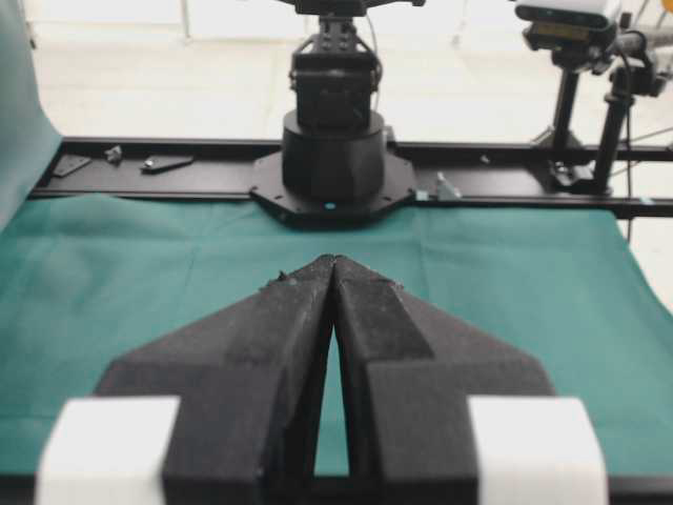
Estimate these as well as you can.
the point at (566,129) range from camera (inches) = 33.0
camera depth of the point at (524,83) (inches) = 120.4
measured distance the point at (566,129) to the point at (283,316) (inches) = 32.8
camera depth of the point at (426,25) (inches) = 133.2
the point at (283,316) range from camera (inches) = 3.2
